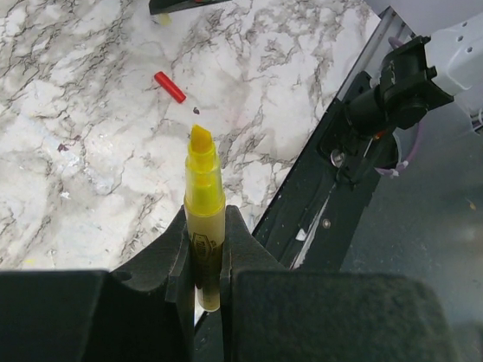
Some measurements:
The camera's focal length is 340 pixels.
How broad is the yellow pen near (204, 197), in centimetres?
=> 1.0 centimetres
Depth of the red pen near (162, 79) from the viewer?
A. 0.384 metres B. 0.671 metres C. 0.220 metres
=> A
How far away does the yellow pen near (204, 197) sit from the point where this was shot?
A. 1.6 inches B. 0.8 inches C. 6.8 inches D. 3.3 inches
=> D
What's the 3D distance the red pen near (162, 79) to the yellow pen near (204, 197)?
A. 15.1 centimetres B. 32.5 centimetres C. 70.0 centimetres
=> B
